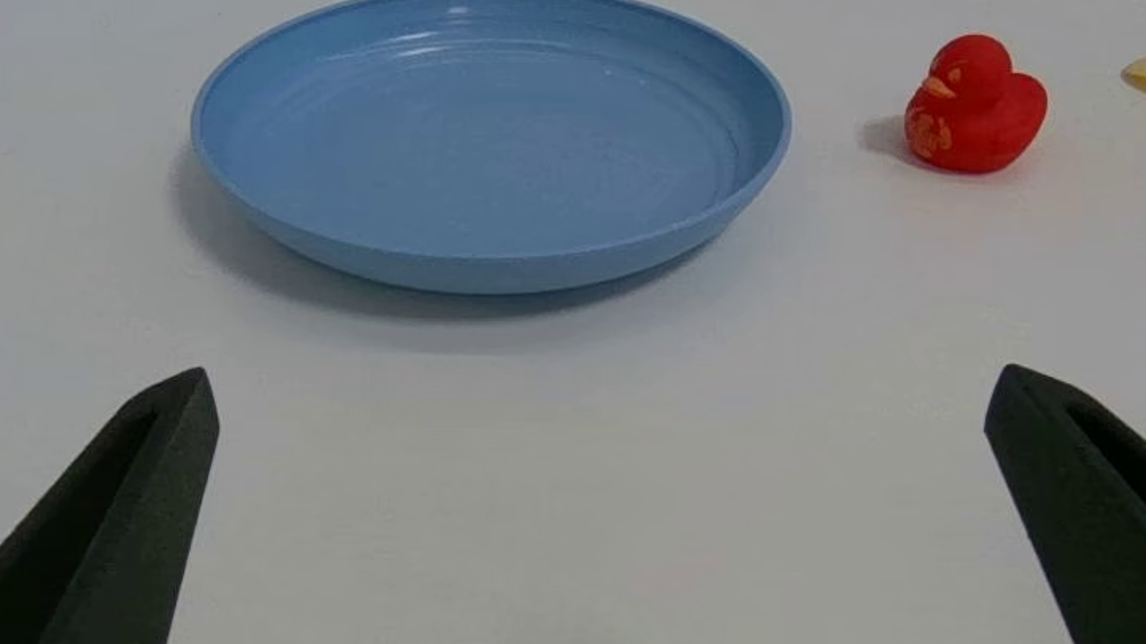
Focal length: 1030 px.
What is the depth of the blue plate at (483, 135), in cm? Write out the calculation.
Physical size: about 19.3 cm
Edges: (193, 139), (787, 139)
Apparent size = 787 - 193 = 594 px
Depth = focal length * physical size / apparent size = 1030 * 19.3 / 594 = 33.5 cm
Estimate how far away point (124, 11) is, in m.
0.47
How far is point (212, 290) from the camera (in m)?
0.31
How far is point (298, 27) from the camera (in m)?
0.39
